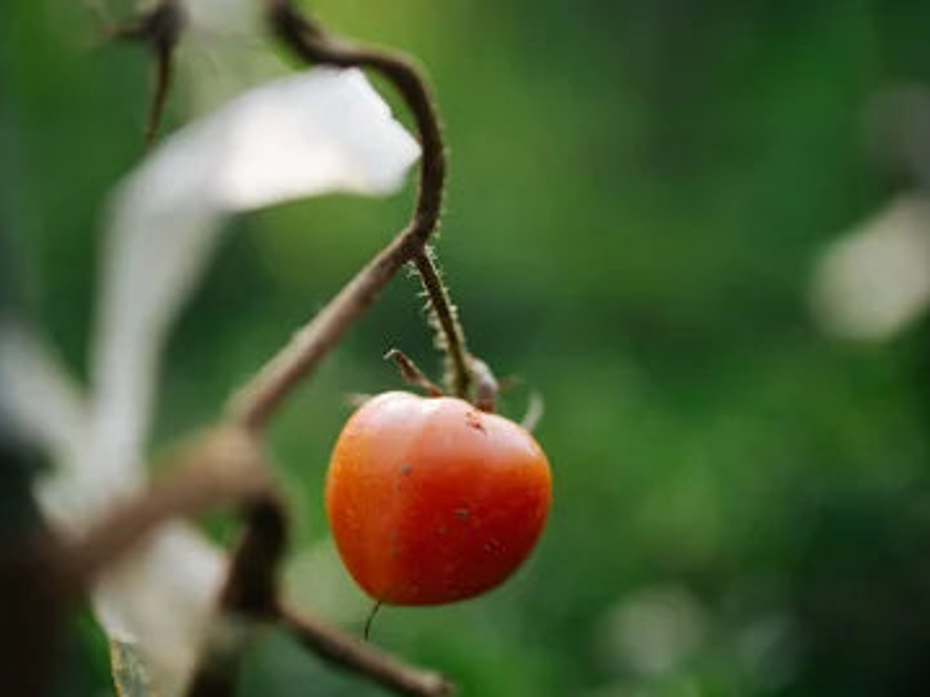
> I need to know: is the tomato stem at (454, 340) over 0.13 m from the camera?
yep
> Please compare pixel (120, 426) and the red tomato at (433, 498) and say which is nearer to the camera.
pixel (120, 426)
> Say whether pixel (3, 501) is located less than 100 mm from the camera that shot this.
nope
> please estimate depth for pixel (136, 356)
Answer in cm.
~24.6 cm
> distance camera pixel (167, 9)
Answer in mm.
~257 mm
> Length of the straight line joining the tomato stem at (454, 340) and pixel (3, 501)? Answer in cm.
~8.2 cm
